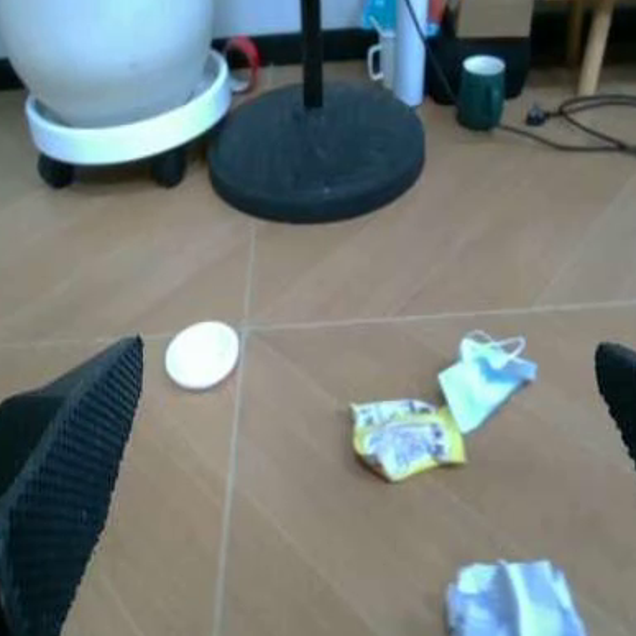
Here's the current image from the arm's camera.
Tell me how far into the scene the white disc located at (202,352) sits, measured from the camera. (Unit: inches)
Maybe 26.7 inches.
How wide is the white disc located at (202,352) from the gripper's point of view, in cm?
It measures about 9.7 centimeters.
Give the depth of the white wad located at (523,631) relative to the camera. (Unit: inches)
14.6 inches or so.
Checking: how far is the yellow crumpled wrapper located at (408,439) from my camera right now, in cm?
That's 57.1 centimeters.
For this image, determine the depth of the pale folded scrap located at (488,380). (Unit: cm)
I'd estimate 60.0 centimeters.
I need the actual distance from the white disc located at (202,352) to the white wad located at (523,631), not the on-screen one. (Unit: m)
My estimate is 0.447 meters.
